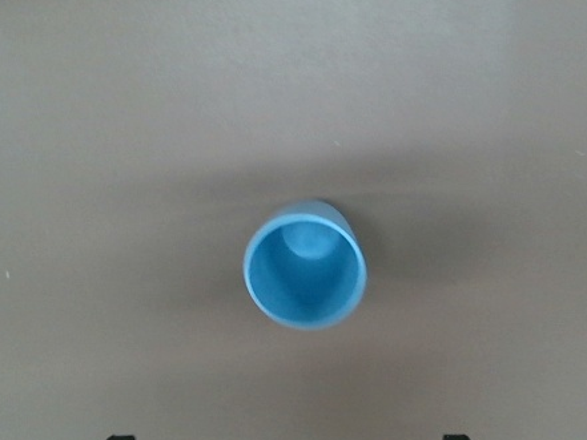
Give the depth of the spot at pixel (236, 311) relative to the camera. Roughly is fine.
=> 46 cm
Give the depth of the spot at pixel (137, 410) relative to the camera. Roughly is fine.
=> 50 cm
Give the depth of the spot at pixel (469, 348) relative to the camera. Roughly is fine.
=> 46 cm
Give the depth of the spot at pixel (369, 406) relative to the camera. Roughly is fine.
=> 48 cm
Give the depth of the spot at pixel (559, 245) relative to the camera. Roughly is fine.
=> 42 cm
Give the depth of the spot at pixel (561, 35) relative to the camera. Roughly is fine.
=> 38 cm
